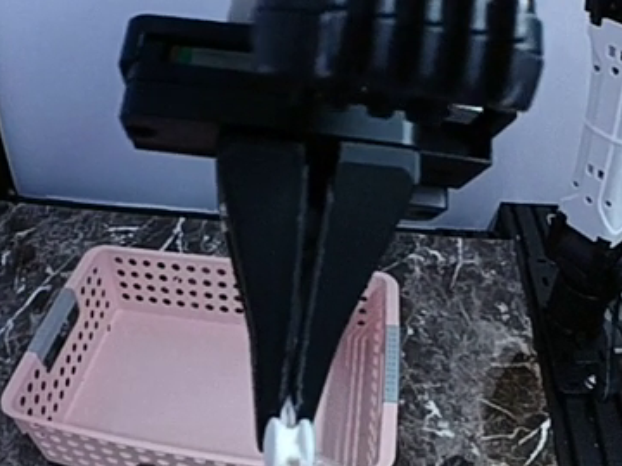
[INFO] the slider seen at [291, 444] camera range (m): 0.13
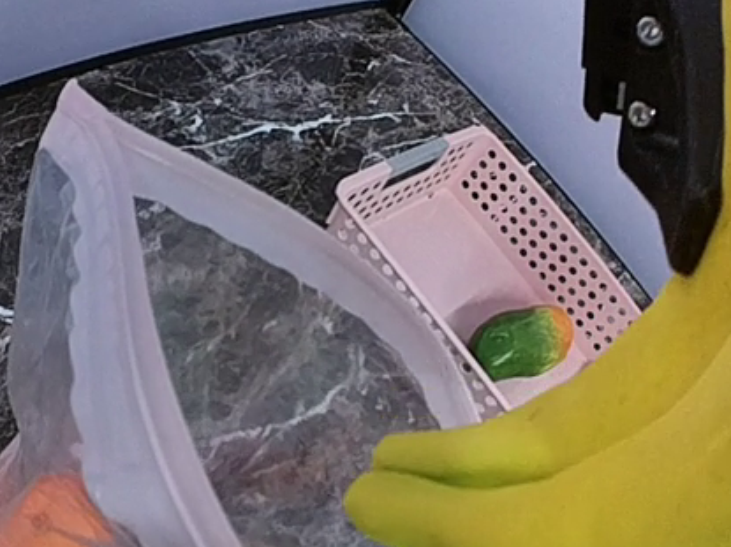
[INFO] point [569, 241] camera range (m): 0.55
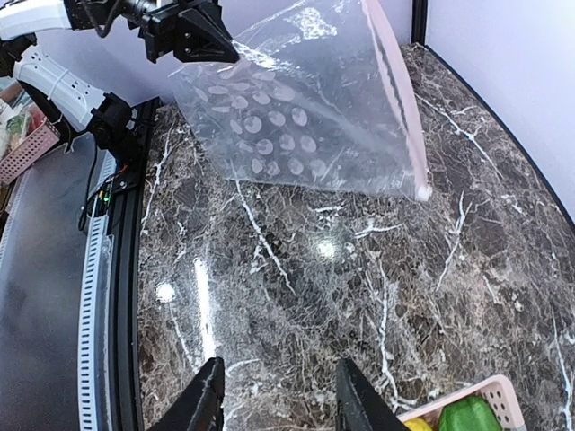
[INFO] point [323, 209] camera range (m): 0.45
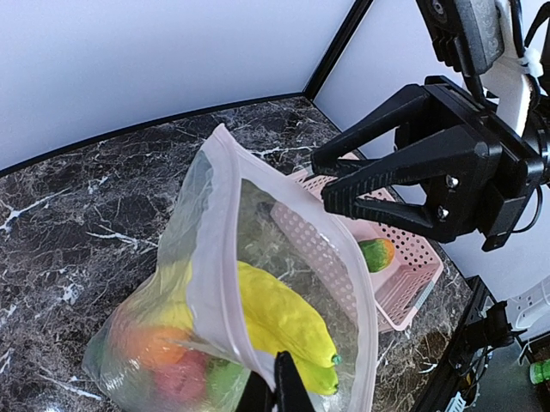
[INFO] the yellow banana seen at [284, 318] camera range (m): 0.17
